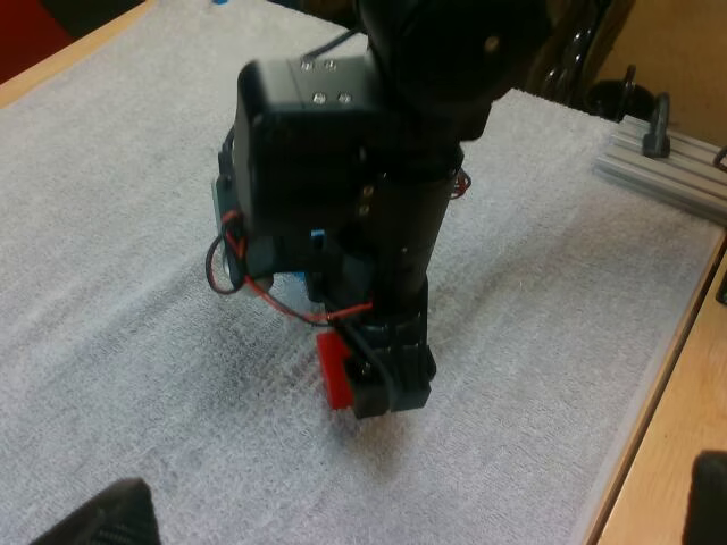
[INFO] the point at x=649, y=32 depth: 1.01 metres
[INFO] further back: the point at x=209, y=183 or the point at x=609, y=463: the point at x=209, y=183
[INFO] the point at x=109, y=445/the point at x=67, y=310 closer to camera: the point at x=109, y=445
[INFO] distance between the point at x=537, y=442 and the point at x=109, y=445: 0.28 metres
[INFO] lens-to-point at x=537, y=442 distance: 0.45 metres
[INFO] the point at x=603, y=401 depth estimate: 0.47 metres
